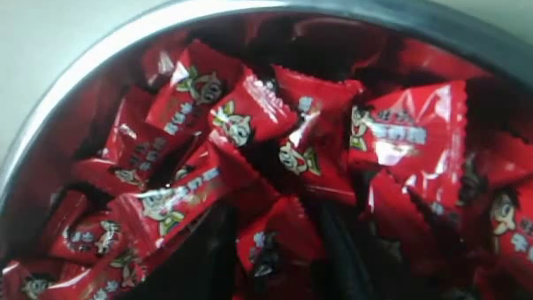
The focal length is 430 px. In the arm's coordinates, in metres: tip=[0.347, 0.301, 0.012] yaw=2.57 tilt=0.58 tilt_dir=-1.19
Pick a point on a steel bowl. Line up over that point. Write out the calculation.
Steel bowl: pixel (36, 167)
Going straight down, the gripper lands at: (279, 233)
Gap right in the picture ≈ -0.096 m
Gap up in the picture ≈ 0.011 m
Picture right, in the arm's axes = (cos(yaw), sin(yaw)) = (cos(2.57), sin(2.57)) = (-0.841, 0.541)
Picture up, in the arm's axes = (-sin(yaw), cos(yaw)) = (-0.541, -0.841)
Move = gap right · picture right + gap up · picture up = -0.096 · (-0.841, 0.541) + 0.011 · (-0.541, -0.841) = (0.075, -0.061) m
Target = tip + move = (0.347, 0.301) + (0.075, -0.061) = (0.422, 0.240) m
Length of the move = √(0.075² + (-0.061)²) = 0.097 m
Lined up already (within 0.02 m)? 0.097 ≥ 0.02, so no
